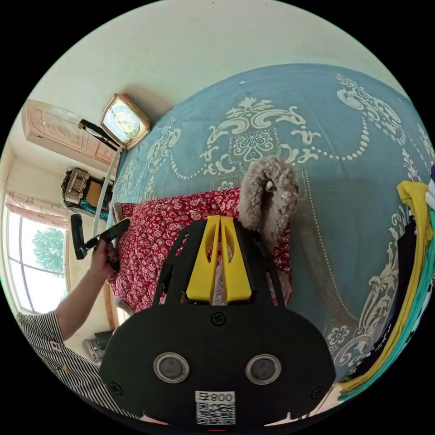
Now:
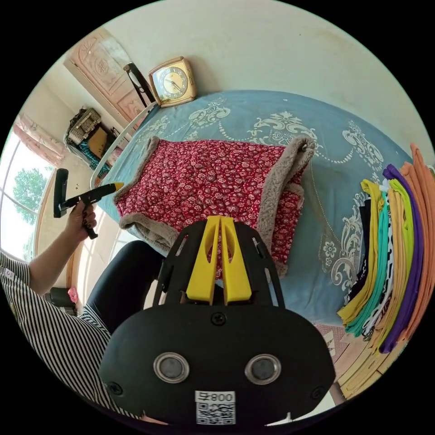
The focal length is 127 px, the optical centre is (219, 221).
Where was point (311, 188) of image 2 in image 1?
[313, 240]
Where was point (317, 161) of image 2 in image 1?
[318, 171]
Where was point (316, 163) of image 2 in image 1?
[317, 177]
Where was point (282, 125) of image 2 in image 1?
[244, 123]
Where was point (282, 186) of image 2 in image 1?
hidden
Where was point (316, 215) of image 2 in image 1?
[321, 293]
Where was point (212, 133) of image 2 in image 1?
[165, 175]
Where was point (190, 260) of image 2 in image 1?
on the gripper
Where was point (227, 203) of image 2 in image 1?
hidden
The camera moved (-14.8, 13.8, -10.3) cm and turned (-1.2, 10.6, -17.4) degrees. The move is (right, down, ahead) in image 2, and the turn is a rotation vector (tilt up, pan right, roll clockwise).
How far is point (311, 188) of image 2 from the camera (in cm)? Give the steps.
In image 1: (313, 240)
Lens distortion: too large to triangulate
Depth ≈ 26.5 cm
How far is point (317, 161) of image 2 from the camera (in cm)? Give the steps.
In image 1: (318, 171)
Lens distortion: too large to triangulate
Depth ≈ 27.9 cm
